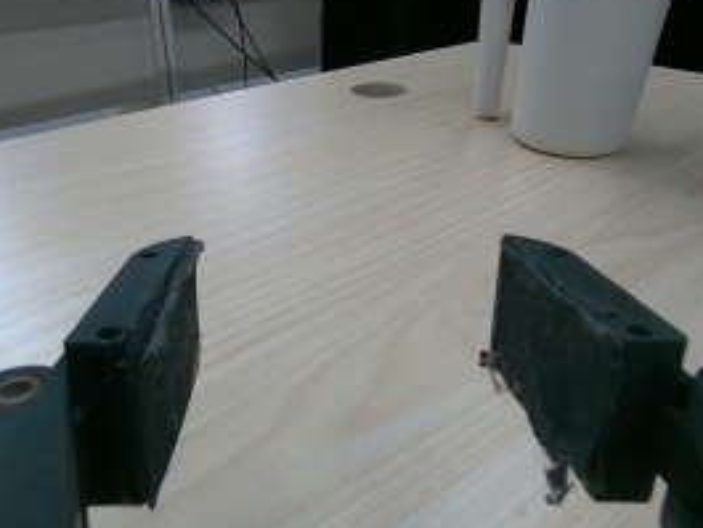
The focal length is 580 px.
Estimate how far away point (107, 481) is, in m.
0.074
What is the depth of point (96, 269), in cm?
25.0
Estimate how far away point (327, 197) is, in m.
0.310
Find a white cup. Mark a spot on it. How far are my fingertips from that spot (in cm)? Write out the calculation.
Where the fingertips would meet: pixel (351, 274), depth ≈ 11.4 cm
White cup: pixel (598, 11), depth ≈ 30.2 cm
Forward = object depth − fingertip depth = 30.2 − 11.4 = 18.8 cm
Right of the fingertips ≈ 14.7 cm
Down from the fingertips ≈ -12.6 cm
Total distance = √(forward² + right² + down²) = √(18.8² + 14.7² + (-12.6)²) = 27.0 cm
